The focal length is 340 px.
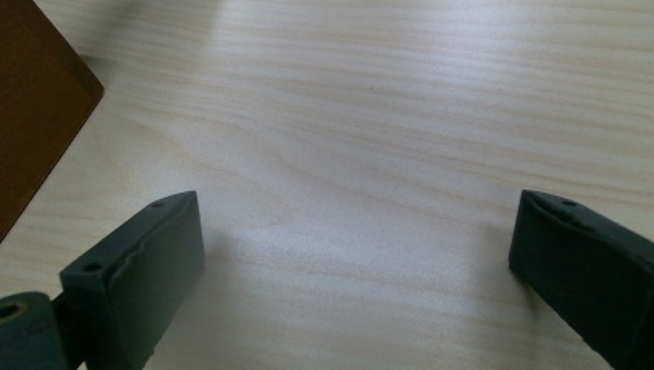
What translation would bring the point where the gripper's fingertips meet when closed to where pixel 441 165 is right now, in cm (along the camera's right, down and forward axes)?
(3.0, -1.3, 0.0)

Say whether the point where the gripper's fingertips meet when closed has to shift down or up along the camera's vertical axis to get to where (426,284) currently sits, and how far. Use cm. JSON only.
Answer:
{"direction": "down", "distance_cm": 2.2}

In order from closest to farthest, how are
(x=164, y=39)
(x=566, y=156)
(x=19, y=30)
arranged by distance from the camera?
1. (x=19, y=30)
2. (x=566, y=156)
3. (x=164, y=39)

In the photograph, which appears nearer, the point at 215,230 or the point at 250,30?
the point at 215,230

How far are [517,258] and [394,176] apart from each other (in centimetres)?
4.3

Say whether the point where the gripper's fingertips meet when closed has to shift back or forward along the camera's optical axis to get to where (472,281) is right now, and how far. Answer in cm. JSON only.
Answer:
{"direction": "back", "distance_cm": 1.8}

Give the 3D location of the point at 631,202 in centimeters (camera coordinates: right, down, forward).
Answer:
(9.7, 0.6, 10.6)

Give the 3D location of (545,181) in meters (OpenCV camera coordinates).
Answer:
(0.072, -0.001, 0.109)

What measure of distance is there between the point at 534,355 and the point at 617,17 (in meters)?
0.15

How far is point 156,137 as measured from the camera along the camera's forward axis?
11.9cm

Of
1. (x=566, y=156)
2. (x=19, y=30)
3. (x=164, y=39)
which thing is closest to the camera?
(x=19, y=30)

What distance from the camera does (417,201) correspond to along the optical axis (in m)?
0.11

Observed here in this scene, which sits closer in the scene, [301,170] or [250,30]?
[301,170]

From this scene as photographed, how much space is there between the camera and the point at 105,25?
0.15 metres

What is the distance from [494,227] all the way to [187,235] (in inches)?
3.44

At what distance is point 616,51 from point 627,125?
1.54 inches

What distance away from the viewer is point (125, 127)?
0.398 feet

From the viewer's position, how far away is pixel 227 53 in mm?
138

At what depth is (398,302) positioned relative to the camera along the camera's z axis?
92 millimetres

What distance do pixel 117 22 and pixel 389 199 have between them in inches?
5.55

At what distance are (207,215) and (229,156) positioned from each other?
0.072 feet

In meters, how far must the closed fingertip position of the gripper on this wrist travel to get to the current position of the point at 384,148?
0.02

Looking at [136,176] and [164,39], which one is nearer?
[136,176]

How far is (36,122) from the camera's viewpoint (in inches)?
4.13

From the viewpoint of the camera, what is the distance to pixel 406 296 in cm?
9.3

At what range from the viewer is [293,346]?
0.09 metres

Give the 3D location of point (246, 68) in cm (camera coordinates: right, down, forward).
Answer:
(-3.2, -4.6, 13.4)
